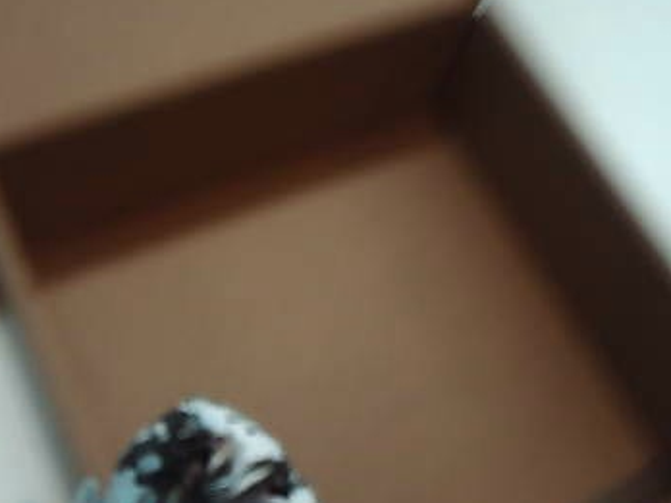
Let me know the depth of the spot at pixel (103, 41). Measure in cm. Roughly is fine.

31 centimeters, roughly.

I'm trying to tell which is farther from the camera, the spot at pixel (617, 106) or the spot at pixel (315, 247).

the spot at pixel (617, 106)

Could you estimate how far the spot at pixel (228, 203) is from the camera in cm? Roughly is fine.

The spot at pixel (228, 203) sits about 35 centimeters away.

What's the depth of the spot at pixel (604, 257) in this frame in cm? Roughly is fine.

Somewhere near 34 centimeters.

If I'm looking through this camera, how far away is the spot at pixel (290, 68) in cm? Roughly is fine.

Approximately 33 centimeters.

